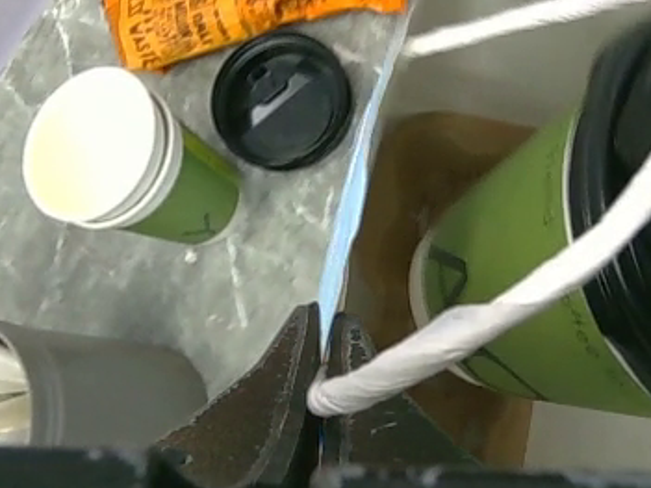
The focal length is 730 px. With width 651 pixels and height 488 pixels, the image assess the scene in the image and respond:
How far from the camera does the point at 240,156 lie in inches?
19.00

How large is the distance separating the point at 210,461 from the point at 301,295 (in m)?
0.401

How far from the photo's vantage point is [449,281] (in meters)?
0.186

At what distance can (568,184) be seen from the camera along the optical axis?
0.434ft

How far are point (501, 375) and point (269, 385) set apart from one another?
9.7 centimetres

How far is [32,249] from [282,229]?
21.8cm

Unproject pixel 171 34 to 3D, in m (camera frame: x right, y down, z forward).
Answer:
(-0.110, -0.150, 0.524)

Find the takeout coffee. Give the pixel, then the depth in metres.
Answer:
(512, 229), 0.155 metres

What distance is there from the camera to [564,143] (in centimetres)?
13.9

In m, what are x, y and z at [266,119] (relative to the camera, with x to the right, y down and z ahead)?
(-0.039, -0.083, 0.490)

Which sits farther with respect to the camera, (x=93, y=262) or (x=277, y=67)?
(x=93, y=262)

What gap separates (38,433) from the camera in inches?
13.65

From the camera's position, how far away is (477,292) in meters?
0.169

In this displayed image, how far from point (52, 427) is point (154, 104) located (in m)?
0.177

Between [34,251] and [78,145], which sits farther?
[34,251]

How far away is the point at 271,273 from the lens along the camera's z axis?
489mm

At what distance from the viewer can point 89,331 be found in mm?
539
